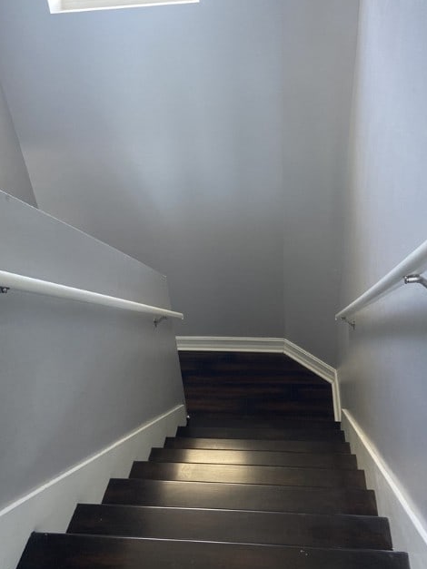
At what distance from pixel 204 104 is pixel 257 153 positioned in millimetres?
586

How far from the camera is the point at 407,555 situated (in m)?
1.10

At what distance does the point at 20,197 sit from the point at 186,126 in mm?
1662

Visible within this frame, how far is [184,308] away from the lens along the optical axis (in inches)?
187

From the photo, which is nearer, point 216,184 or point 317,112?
point 317,112

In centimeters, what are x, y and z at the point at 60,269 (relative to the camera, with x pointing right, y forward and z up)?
(-53, 143, 5)

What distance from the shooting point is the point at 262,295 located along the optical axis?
446 centimetres

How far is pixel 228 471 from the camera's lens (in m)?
1.97

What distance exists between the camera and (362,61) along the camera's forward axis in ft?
6.70

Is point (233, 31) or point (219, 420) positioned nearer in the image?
point (233, 31)

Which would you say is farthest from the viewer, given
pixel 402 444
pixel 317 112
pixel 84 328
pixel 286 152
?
pixel 286 152

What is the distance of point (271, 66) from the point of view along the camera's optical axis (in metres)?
3.08

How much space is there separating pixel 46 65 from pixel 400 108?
294 centimetres

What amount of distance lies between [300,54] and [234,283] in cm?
231

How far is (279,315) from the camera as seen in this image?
457 cm

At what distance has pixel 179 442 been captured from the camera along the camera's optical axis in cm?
262

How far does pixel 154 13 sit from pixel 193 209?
157cm

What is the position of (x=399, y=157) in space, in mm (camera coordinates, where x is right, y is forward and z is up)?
(644, 1401, 440)

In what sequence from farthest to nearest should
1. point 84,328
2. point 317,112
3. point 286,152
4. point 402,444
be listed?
point 286,152
point 317,112
point 84,328
point 402,444

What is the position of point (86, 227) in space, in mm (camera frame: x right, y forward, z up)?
(-1291, 4205, 581)

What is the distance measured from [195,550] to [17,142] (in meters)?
3.65

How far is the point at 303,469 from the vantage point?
6.19ft

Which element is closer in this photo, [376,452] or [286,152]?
[376,452]
